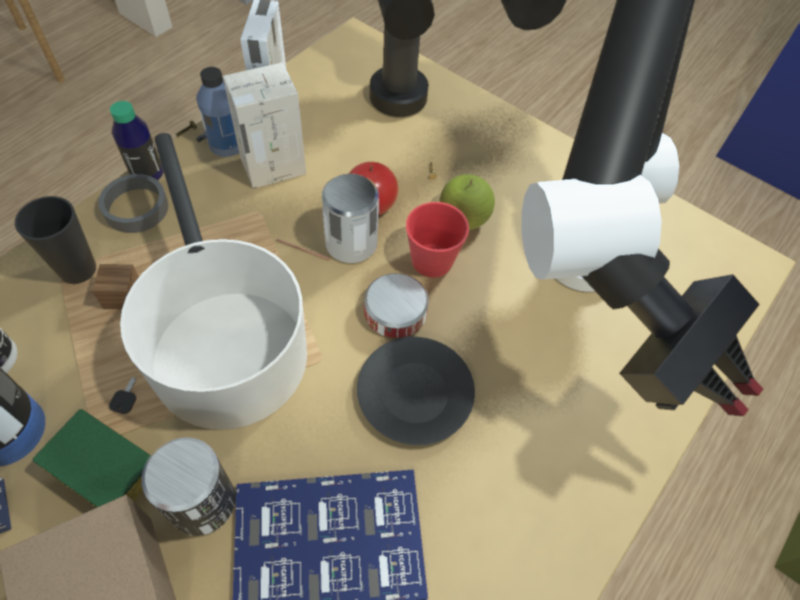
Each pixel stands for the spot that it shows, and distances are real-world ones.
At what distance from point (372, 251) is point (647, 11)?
469mm

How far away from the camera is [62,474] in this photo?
2.326ft

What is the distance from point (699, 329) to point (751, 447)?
57.71 inches

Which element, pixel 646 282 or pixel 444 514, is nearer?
pixel 646 282

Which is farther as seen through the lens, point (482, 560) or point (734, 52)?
point (734, 52)

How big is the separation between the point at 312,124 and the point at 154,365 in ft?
1.558

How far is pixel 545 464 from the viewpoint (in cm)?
77.8

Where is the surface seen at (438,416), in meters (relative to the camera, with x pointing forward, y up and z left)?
(0.799, -0.142, -0.047)

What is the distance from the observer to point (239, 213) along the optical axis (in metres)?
0.961

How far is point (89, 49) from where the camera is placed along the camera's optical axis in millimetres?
2551

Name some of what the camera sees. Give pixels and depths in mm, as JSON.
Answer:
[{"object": "bottle", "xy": [216, 113], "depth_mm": 947}, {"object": "can", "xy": [350, 217], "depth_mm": 833}]

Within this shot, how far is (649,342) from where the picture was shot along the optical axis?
599mm

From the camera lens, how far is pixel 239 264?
32.47 inches

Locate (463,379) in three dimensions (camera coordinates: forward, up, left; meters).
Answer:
(0.818, -0.100, -0.080)

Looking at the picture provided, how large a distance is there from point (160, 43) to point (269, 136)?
2001 millimetres

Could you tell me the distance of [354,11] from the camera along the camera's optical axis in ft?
9.063

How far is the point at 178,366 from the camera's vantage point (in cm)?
81.8

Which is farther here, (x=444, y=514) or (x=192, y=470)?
(x=444, y=514)
